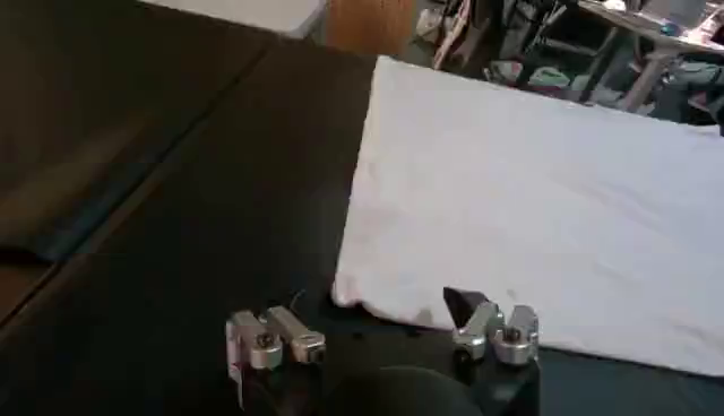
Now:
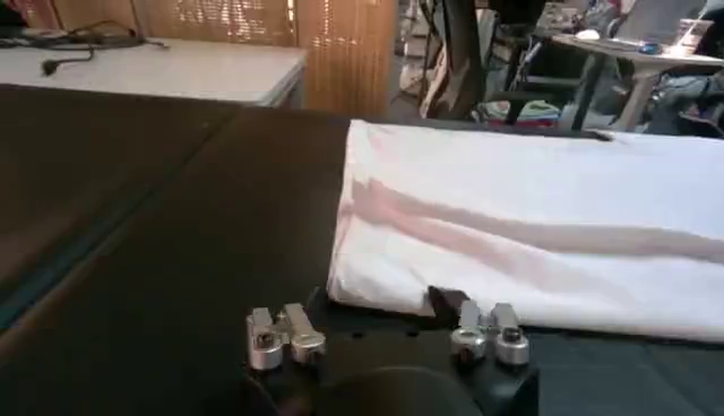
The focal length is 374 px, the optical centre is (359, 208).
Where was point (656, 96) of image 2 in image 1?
[666, 79]
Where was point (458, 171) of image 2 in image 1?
[464, 121]
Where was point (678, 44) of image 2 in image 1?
[697, 28]
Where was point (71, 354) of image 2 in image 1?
[182, 207]
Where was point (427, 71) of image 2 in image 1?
[446, 19]
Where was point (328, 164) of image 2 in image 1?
[356, 100]
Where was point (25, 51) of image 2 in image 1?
out of view
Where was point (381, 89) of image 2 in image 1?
[400, 33]
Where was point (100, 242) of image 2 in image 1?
[181, 136]
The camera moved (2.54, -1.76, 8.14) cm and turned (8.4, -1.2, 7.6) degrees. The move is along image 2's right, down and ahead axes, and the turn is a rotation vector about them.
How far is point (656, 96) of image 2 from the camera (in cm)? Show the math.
Match in image 1: (666, 79)
Lens distortion: small
Corrected for the turn = (666, 79) rotated by (-8.4, 1.2, -7.6) degrees = (649, 98)
Parallax in x = 649 - 656 = -7 px, too small to triangulate
Depth ≈ 183.6 cm
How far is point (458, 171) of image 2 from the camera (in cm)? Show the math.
Match in image 1: (464, 121)
Lens distortion: small
Corrected for the turn = (464, 121) rotated by (-8.4, 1.2, -7.6) degrees = (461, 164)
Parallax in y = 164 - 171 = -7 px, too small to triangulate
Depth ≈ 38.8 cm
